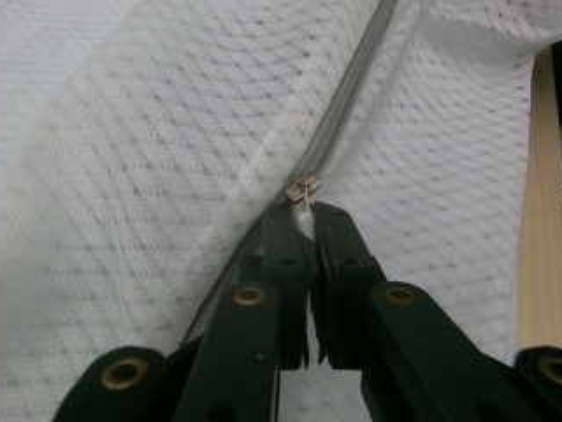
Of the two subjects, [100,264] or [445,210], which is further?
[445,210]

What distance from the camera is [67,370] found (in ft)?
0.295

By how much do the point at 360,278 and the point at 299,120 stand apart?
55mm

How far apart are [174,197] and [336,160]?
6.7cm

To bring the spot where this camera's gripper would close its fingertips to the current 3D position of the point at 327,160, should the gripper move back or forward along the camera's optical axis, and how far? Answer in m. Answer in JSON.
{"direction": "forward", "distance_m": 0.025}

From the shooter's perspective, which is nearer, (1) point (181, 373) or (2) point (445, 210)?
(1) point (181, 373)

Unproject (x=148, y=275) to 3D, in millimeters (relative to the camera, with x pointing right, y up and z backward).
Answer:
(-35, -17, -98)

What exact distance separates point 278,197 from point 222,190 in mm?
17

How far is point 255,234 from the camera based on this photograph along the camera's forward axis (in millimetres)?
107

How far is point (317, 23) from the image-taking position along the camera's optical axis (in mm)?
132

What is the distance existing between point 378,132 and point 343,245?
95 mm

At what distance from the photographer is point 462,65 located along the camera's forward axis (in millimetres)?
183

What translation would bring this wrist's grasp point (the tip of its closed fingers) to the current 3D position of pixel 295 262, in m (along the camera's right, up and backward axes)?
(-0.002, -0.003, 0.036)

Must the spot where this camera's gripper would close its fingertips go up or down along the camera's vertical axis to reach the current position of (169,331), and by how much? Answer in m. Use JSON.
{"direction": "down", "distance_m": 0.023}

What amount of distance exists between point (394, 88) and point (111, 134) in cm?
12.2

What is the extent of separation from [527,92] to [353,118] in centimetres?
9.1

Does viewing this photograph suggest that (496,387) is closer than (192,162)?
Yes

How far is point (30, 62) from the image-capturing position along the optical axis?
164mm

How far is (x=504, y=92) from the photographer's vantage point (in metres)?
0.178

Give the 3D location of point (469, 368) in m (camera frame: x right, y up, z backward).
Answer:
(0.025, -0.021, -0.051)

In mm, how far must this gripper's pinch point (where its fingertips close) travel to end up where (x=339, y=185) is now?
39

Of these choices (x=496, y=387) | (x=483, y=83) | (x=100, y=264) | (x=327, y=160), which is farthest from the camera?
(x=483, y=83)

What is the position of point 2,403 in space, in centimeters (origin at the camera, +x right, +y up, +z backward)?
(-6.3, -4.4, -8.4)

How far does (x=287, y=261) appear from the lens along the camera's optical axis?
8.0 cm

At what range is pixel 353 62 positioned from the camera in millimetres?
141

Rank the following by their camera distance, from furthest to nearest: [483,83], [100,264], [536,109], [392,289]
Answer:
[536,109] > [483,83] > [100,264] > [392,289]

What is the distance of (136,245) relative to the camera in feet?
0.326
